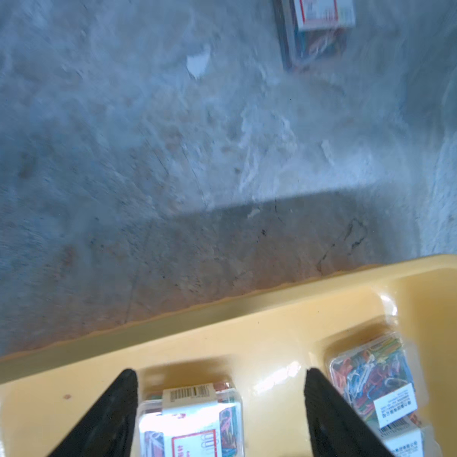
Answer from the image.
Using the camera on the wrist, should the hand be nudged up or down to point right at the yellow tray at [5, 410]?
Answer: down
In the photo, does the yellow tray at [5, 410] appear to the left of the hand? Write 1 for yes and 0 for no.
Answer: 1
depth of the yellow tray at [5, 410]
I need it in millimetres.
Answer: about 166 millimeters
